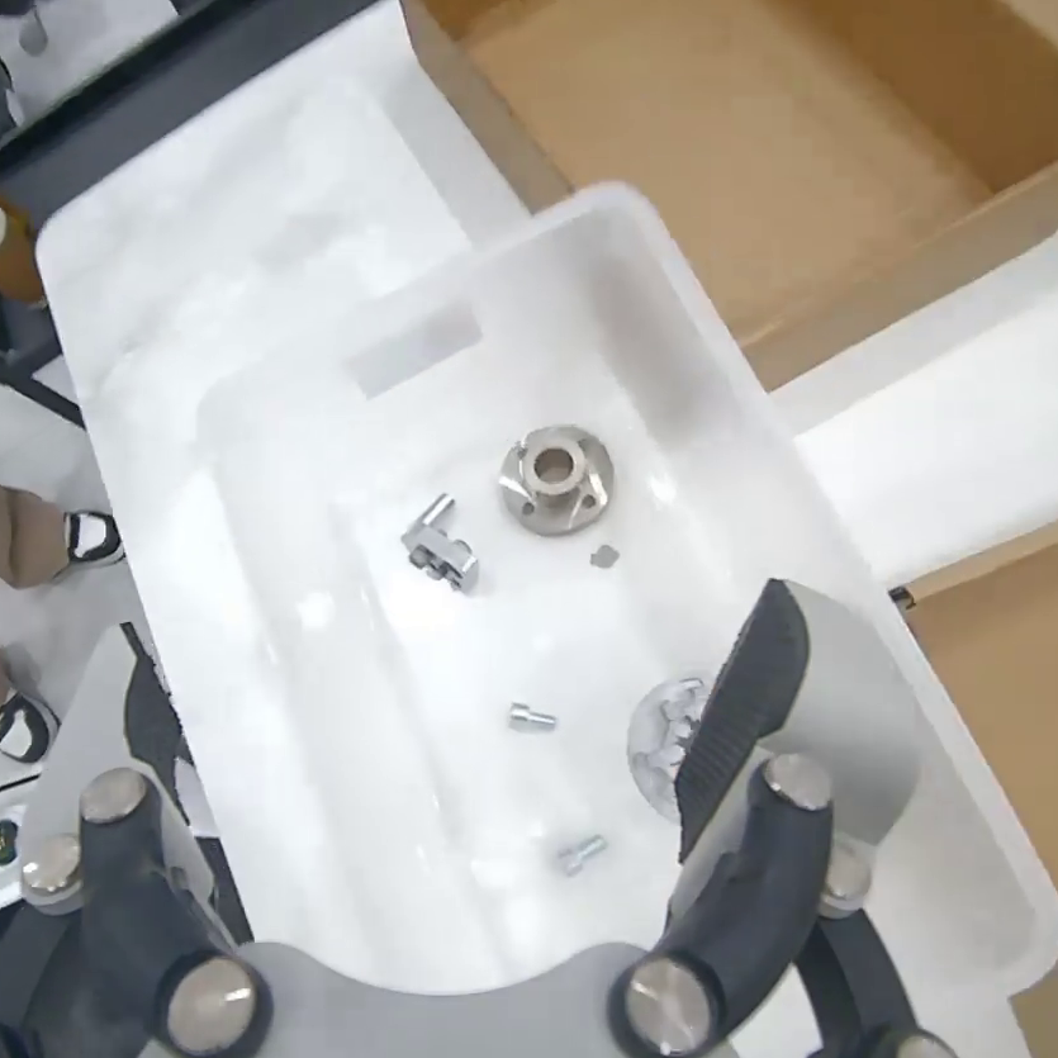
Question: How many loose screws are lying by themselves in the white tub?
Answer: Two

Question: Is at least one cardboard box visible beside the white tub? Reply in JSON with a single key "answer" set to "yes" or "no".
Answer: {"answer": "yes"}

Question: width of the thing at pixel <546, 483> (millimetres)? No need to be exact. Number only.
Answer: 57

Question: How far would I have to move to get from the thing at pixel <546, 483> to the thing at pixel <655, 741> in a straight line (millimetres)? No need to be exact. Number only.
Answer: 133

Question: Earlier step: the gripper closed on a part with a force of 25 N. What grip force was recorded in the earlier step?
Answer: 25 N

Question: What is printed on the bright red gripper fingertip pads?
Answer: The pads are black, not red.

